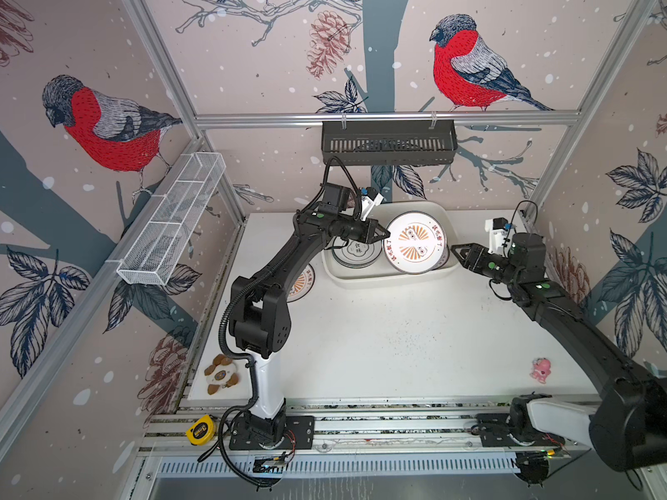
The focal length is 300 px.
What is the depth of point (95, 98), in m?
0.642
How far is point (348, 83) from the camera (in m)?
0.900
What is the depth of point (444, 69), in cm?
86.9
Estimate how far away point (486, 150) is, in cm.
106.1
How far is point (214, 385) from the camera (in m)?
0.805
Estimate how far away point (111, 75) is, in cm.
67.4
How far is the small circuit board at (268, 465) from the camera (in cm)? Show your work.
Opposite edges: (252, 465), (284, 465)
Physical size ≈ 7.8 cm
Apparent size = 284 - 252 = 32 px
Distance from the camera = focal length · physical size / apparent size = 300 · 7.8 / 32 = 73.1 cm
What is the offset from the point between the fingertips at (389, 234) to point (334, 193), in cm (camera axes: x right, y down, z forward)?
-13.9, -9.3, -14.3
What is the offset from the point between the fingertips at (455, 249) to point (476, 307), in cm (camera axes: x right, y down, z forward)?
10.9, 18.8, 15.0
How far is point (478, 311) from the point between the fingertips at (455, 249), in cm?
27.1
